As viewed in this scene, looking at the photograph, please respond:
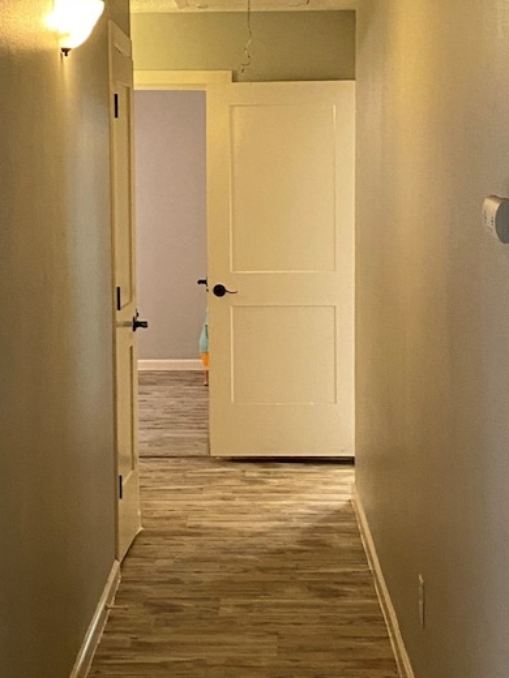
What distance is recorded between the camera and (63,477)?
356 cm

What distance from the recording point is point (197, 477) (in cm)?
660

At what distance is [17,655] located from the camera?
289 cm

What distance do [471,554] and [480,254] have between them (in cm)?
61

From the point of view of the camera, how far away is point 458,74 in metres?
2.60

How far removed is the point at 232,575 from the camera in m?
4.95

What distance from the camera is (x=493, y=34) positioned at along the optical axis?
2189mm

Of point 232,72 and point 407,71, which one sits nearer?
point 407,71

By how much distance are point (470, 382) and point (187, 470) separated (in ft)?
14.5

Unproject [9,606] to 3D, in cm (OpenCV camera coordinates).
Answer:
(-55, 61, 281)

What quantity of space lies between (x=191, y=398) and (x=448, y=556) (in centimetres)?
637

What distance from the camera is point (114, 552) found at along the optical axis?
189 inches

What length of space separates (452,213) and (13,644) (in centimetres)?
139

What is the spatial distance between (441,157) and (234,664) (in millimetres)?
1943

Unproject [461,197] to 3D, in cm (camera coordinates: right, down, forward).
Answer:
(42, -29, 257)

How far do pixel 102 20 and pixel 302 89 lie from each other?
240 cm

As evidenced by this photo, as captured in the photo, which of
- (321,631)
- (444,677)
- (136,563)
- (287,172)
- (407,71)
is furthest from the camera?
(287,172)

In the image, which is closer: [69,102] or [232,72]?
[69,102]

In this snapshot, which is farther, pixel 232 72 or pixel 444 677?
pixel 232 72

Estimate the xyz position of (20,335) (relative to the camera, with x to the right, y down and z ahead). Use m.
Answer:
(-0.55, -0.01, 2.89)

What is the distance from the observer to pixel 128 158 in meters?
5.37

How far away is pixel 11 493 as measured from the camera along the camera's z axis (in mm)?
2807

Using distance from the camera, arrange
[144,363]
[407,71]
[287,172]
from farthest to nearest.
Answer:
[144,363] → [287,172] → [407,71]
